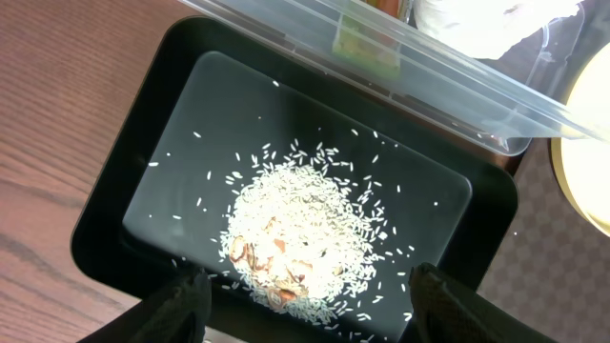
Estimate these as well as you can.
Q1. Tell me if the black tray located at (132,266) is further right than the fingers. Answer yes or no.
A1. no

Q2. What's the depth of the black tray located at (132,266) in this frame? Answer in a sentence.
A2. The distance from the camera to the black tray located at (132,266) is 22.7 centimeters.

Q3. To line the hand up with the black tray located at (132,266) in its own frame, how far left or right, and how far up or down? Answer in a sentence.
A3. To line the gripper up with the black tray located at (132,266) in its own frame, it should move 12.9 centimeters left and 9.1 centimeters down.

